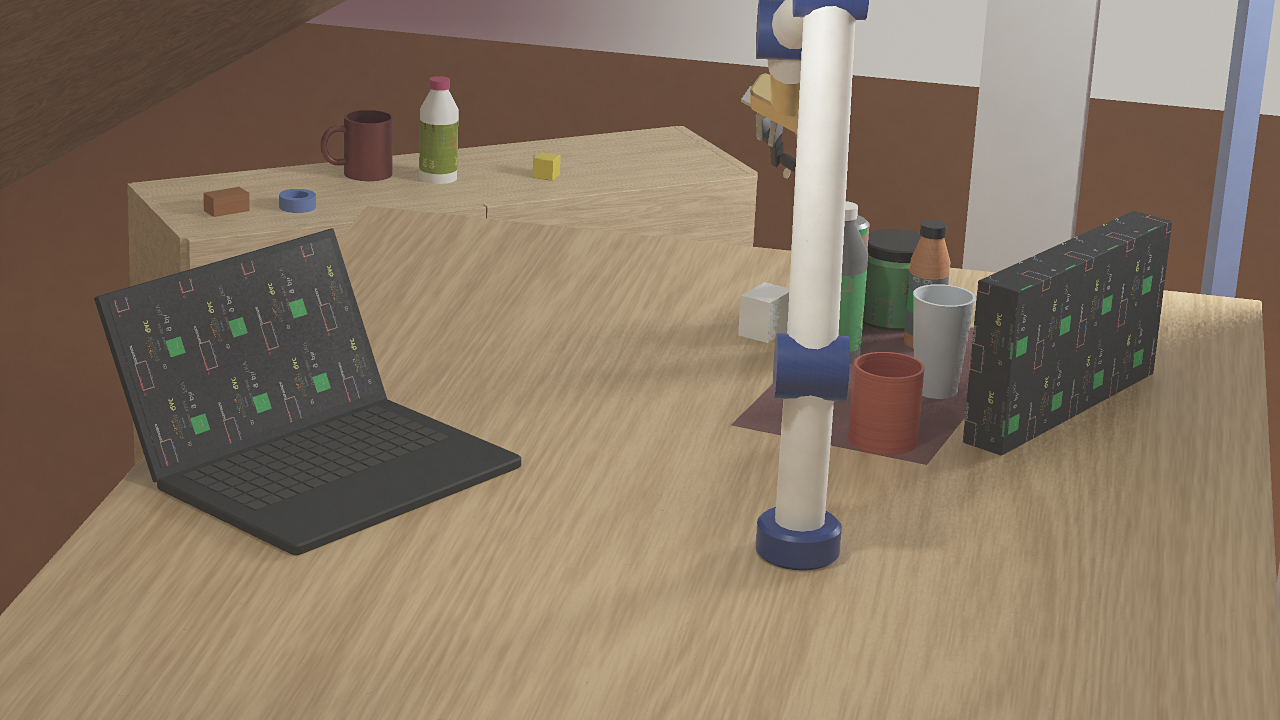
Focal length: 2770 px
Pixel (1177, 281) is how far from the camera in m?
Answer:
6.20 meters
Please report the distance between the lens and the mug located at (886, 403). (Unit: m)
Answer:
2.89 meters
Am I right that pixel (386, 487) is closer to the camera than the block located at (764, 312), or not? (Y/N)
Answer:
Y
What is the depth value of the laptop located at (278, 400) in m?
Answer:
2.87 meters
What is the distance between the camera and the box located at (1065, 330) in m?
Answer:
2.96 meters
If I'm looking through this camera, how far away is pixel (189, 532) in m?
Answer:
2.67 meters
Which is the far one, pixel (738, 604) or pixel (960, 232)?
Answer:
pixel (960, 232)
